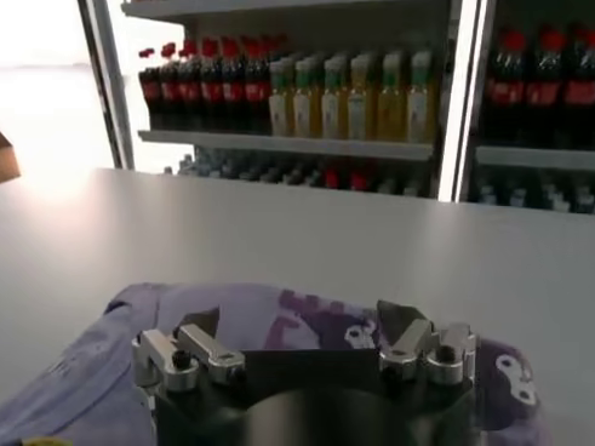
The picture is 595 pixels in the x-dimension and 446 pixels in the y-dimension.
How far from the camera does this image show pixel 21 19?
80.60 inches

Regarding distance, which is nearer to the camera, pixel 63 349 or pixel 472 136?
pixel 63 349

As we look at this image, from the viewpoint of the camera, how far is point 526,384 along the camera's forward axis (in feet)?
0.632

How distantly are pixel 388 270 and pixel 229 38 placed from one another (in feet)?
4.033

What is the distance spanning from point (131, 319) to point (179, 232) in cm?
15.6

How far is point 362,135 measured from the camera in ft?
3.348

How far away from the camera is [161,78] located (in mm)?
1156

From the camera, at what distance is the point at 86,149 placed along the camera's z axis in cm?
224.7

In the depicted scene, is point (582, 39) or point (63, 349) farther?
point (582, 39)

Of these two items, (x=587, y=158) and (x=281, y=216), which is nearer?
(x=281, y=216)

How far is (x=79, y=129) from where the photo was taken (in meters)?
2.203

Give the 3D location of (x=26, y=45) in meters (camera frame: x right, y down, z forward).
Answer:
(-1.443, -0.941, 2.102)

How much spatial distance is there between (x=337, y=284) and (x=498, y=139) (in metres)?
0.754

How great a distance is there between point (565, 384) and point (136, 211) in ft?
1.523

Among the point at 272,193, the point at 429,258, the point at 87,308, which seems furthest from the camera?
the point at 272,193

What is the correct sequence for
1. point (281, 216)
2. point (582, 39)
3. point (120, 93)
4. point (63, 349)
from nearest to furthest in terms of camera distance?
point (63, 349) → point (281, 216) → point (582, 39) → point (120, 93)

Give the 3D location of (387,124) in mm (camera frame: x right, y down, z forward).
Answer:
(221, -243, 1000)

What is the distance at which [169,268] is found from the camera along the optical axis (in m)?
0.383

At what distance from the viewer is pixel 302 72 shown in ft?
3.339

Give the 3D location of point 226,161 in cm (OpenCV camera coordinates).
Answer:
(-24.1, -20.5, 134.9)

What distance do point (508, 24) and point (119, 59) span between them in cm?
164.6

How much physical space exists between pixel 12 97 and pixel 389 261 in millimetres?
2699

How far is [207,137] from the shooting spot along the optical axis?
45.64 inches
